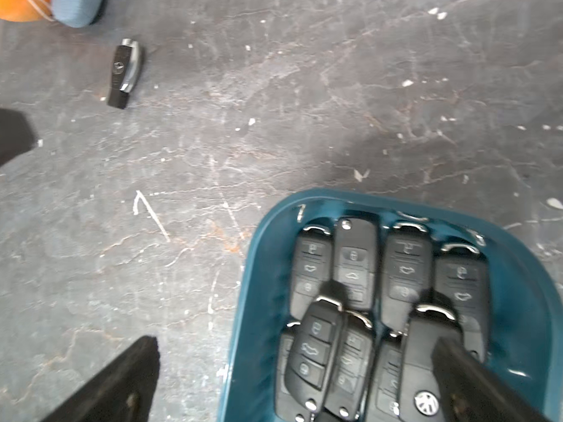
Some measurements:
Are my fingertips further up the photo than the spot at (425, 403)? yes
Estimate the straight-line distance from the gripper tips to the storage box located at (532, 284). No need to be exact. 0.12 m
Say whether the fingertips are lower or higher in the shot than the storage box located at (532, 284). lower
